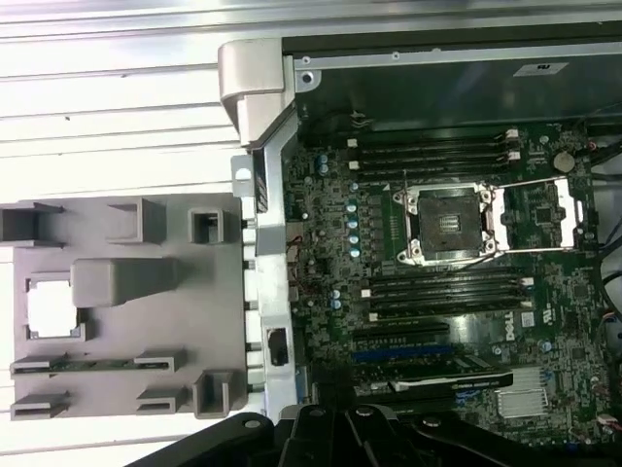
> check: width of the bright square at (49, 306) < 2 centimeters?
no
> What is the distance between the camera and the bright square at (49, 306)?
34.9 centimeters
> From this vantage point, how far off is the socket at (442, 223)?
35.8 centimeters
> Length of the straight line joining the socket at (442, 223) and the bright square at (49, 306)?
37.1 centimeters
